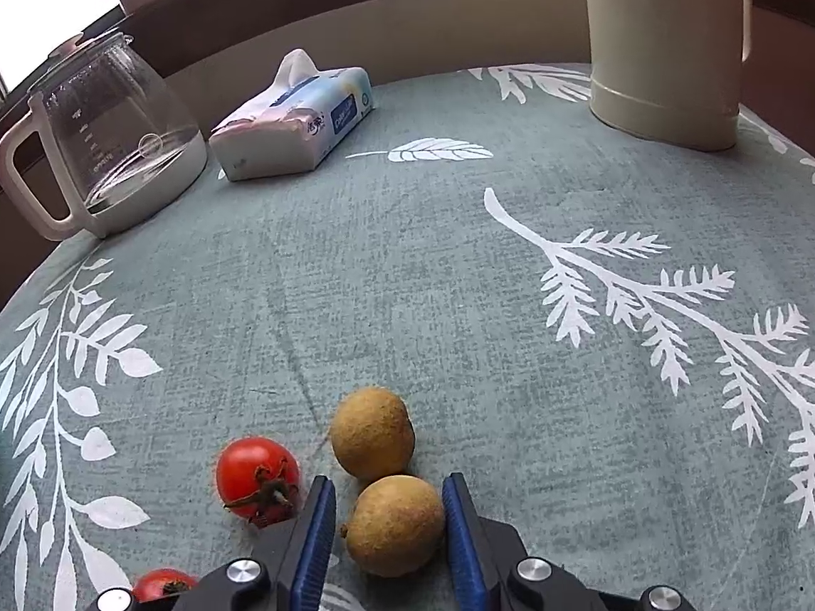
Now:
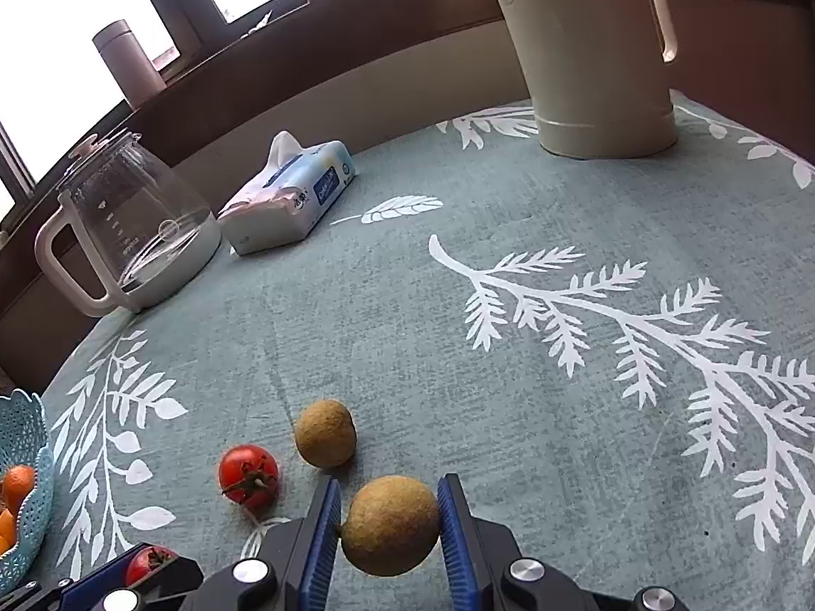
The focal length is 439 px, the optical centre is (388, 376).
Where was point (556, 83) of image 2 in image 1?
[629, 54]
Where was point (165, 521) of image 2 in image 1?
[135, 519]
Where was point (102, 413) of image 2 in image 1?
[54, 359]
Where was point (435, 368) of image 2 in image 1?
[512, 358]
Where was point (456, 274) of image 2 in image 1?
[524, 241]
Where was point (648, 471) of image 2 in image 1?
[758, 520]
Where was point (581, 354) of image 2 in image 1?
[684, 369]
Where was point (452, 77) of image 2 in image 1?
[488, 26]
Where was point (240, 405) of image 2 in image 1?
[236, 372]
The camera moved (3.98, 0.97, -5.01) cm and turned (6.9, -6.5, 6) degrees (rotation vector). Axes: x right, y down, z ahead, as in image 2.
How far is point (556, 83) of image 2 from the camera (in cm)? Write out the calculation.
Same point in image 1: (629, 54)
Lens distortion: too large to triangulate
Depth ≈ 25.9 cm
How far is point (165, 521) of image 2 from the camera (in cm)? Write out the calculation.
Same point in image 1: (135, 519)
Lens distortion: too large to triangulate
Depth ≈ 20.0 cm
